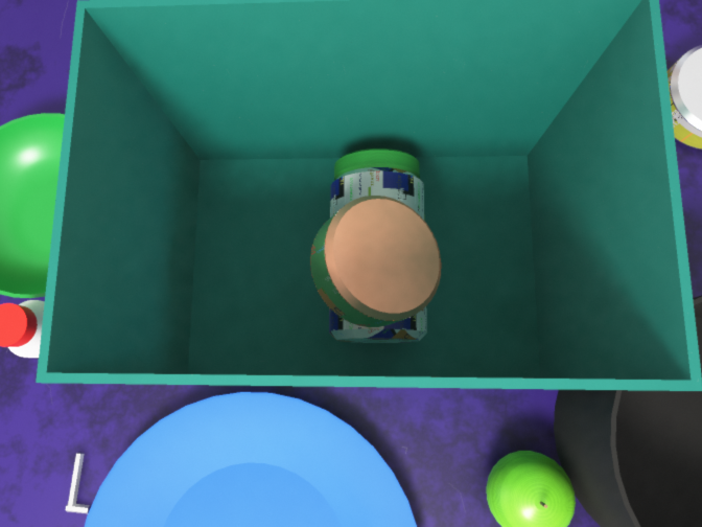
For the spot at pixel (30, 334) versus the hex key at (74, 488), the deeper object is the hex key at (74, 488).
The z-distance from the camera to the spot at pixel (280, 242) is 19 inches.
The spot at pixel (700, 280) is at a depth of 19 inches.
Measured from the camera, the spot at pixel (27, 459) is 18 inches away.
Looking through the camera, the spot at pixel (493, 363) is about 19 inches away.
